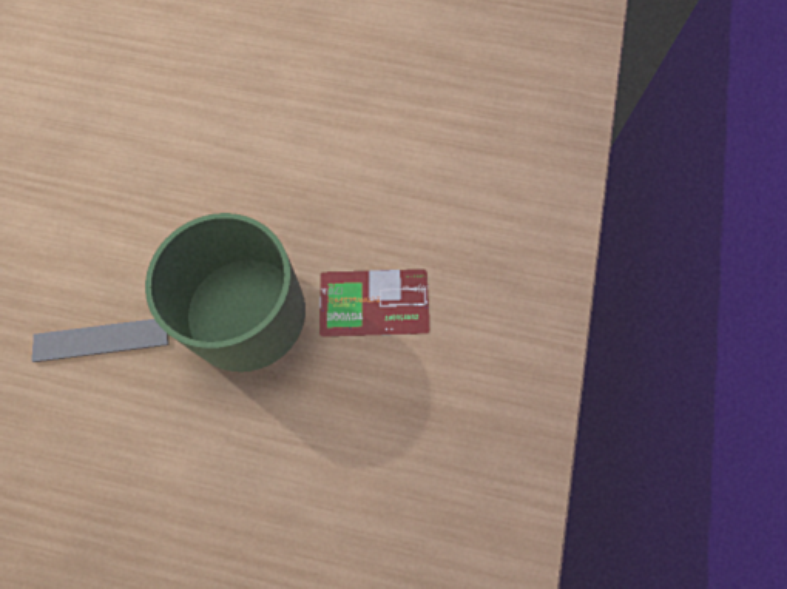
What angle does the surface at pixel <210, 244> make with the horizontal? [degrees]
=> 90
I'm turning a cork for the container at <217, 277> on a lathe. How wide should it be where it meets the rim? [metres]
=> 0.088
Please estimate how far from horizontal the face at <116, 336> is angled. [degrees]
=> 0
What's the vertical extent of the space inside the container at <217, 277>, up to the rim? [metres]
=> 0.073
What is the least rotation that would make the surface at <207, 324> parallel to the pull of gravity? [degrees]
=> 90
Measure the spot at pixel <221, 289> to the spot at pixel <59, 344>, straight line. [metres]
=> 0.128
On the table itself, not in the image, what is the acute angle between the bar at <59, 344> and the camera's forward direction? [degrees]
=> 83
